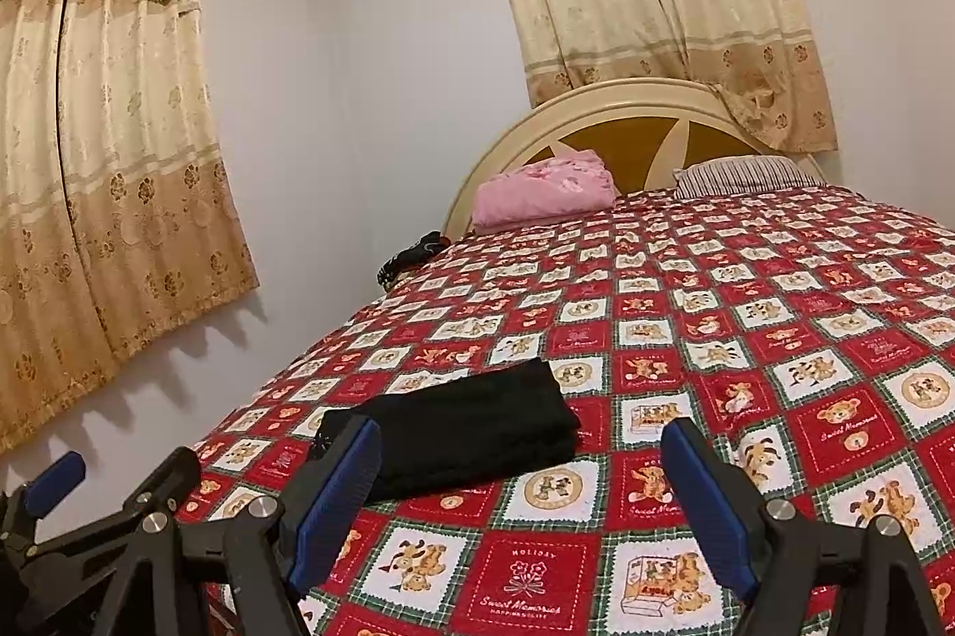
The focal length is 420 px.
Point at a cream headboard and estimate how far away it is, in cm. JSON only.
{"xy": [649, 127], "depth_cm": 172.0}
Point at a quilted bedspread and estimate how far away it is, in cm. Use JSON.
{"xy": [872, 358], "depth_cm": 31.0}
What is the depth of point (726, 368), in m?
0.422
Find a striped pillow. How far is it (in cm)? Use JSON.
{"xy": [758, 174], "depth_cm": 140.2}
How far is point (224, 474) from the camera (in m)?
0.430
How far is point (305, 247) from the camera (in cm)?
181.1
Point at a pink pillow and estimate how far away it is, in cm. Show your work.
Position in the image: (573, 183)
Endpoints: (474, 203), (611, 176)
Span in the image = √((611 - 474)² + (203 - 176)²) = 140 px
True span ≈ 56.2 cm
Distance from the camera = focal length × true span / span in the image = 420 × 56.2 / 140 = 168.6 cm
